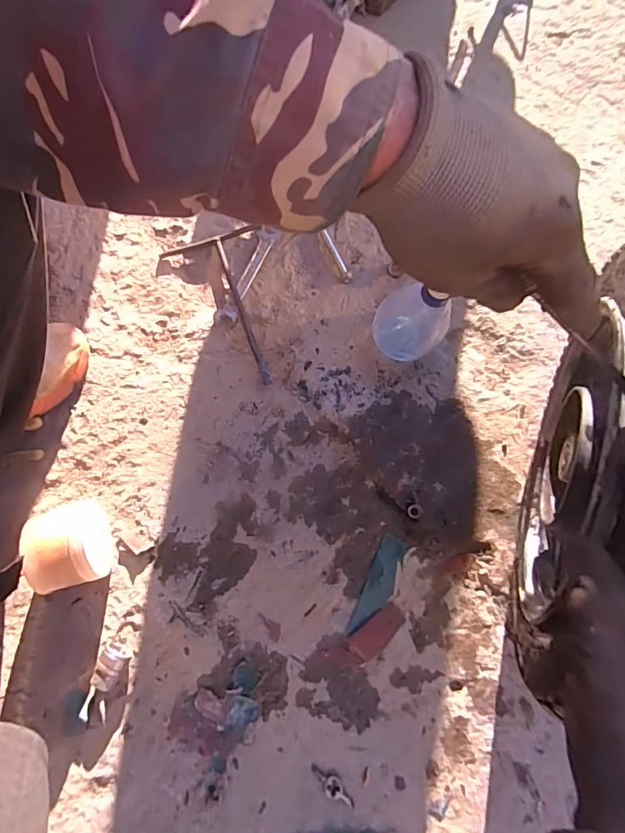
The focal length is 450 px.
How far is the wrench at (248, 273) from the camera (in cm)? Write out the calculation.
Edge pixels: (270, 230), (224, 321)
True span across the view ≈ 14.8 cm
Apparent span = √((270 − 224)² + (321 − 230)²) = 102 px
Depth = focal length × true span ÷ apparent span = 450 × 14.8 ÷ 102 = 65.3 cm
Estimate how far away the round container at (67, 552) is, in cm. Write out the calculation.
Edge pixels: (19, 556), (111, 530)
True span across the view ≈ 10.7 cm
Apparent span = √((111 − 19)² + (556 − 530)²) = 96 px
Depth = focal length × true span ÷ apparent span = 450 × 10.7 ÷ 96 = 50.2 cm
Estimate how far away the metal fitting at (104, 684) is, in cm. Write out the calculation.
Edge pixels: (124, 643), (78, 718)
True span across the view ≈ 9.4 cm
Apparent span = √((124 − 78)² + (718 − 643)²) = 88 px
Depth = focal length × true span ÷ apparent span = 450 × 9.4 ÷ 88 = 48.1 cm
